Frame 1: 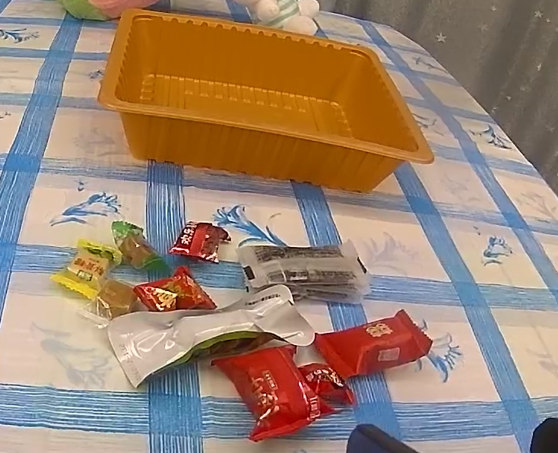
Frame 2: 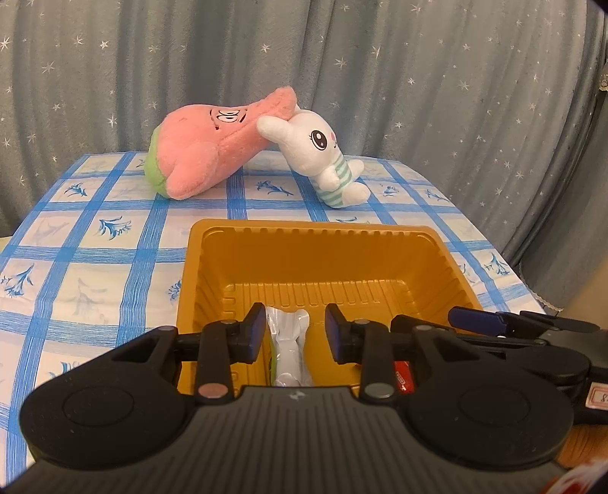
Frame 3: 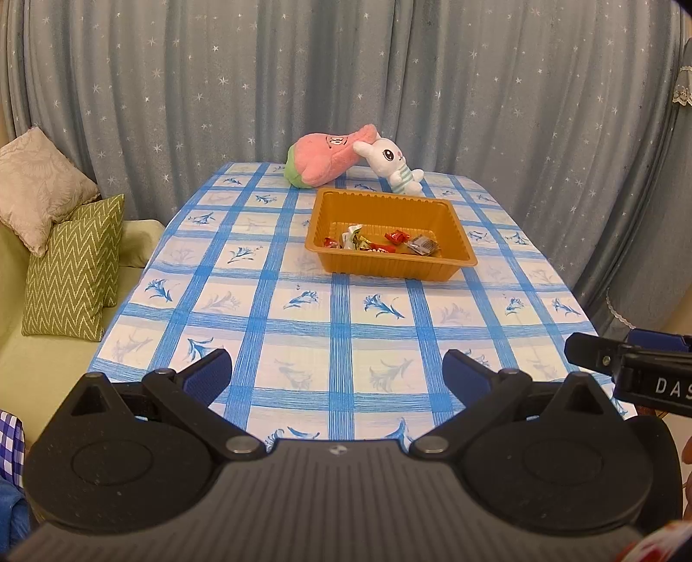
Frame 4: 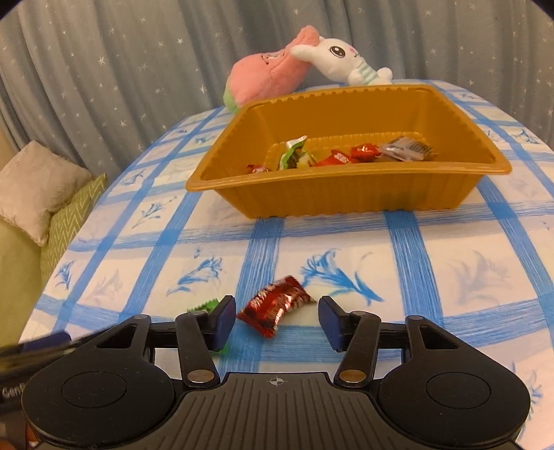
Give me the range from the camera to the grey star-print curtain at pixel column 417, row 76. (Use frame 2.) 59.1 cm
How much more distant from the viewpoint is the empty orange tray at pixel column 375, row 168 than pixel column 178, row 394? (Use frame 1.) 18.3 cm
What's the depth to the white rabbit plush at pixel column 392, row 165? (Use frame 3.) 71.8 cm
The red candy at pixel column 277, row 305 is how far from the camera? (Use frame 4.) 16.0 cm
